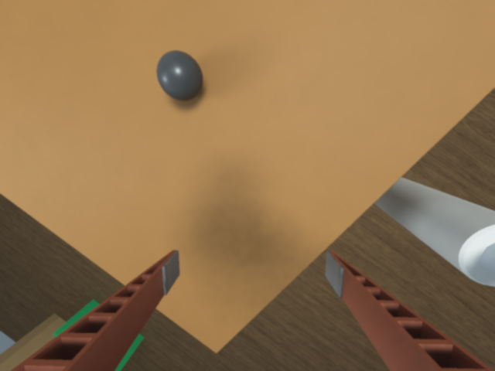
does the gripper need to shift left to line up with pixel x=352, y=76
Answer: no
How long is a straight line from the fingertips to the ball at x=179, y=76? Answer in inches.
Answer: Estimated at 8.5 inches.
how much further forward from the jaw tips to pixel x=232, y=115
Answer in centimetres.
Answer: 16.0 centimetres ahead.
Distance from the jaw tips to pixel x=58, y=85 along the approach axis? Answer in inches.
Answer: Around 8.2 inches to go.
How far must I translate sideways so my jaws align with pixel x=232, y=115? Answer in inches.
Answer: Estimate: 1.1 inches left.
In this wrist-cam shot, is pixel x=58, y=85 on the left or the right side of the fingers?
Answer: left
